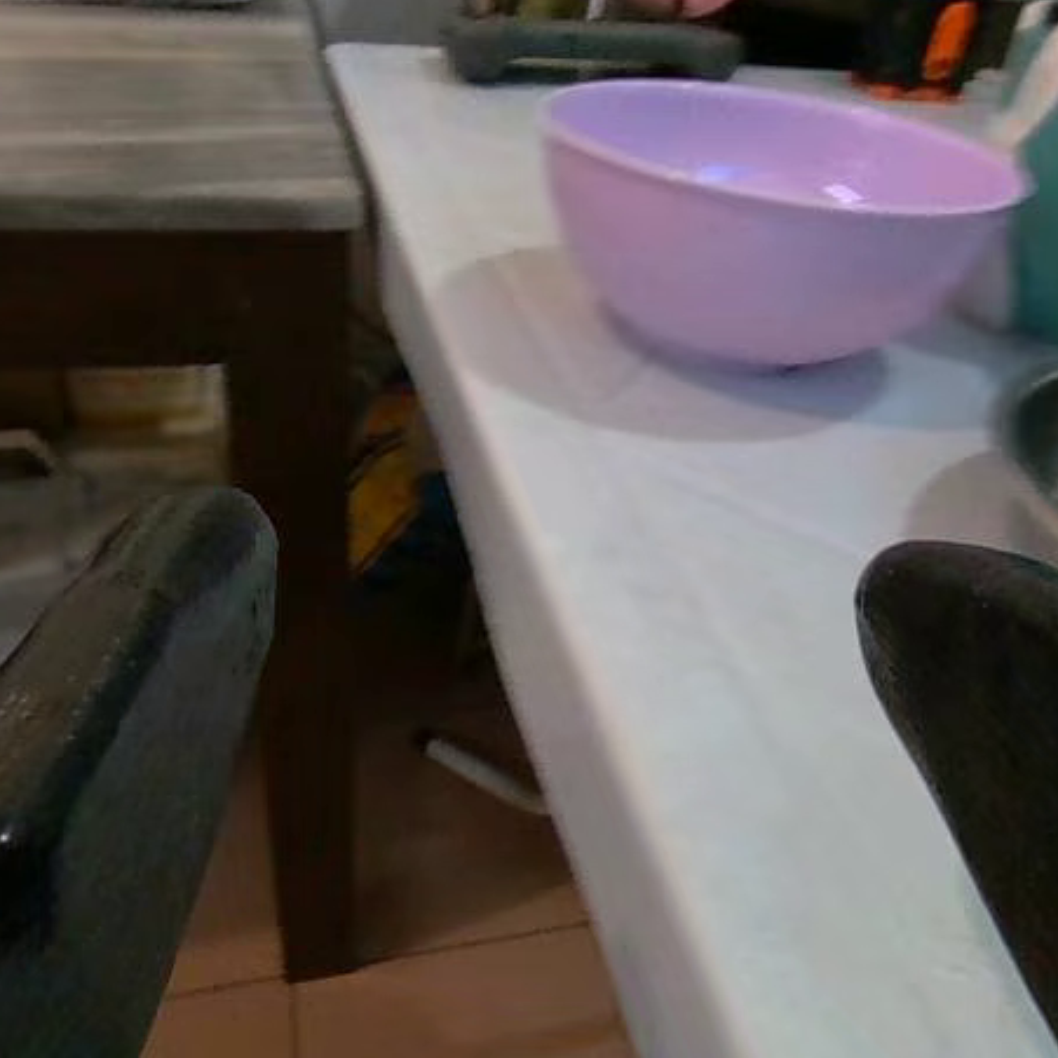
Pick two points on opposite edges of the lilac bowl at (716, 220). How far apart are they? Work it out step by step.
Physical size ~ 11.3 cm
Edge pixels: (555, 197), (976, 257)
Size in the image = sqrt((976 - 555)**2 + (257 - 197)**2) = 425 px
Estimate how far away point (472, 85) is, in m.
0.585
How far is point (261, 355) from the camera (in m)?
0.439
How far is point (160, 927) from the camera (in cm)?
7.2
